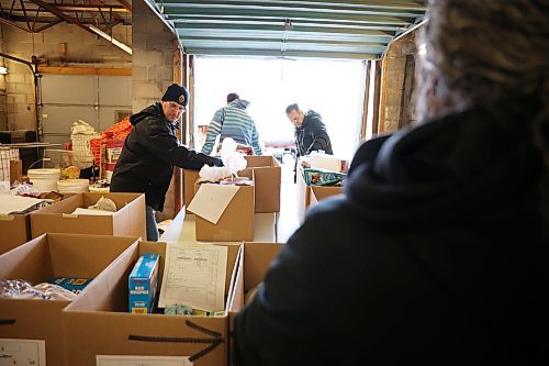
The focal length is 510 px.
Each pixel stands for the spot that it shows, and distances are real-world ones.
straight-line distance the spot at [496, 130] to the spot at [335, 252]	1 foot
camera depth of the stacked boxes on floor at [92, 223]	6 feet
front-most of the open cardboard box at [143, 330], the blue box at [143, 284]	The open cardboard box
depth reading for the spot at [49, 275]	6 feet
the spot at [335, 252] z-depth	3 feet
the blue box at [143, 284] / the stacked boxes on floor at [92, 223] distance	2 feet
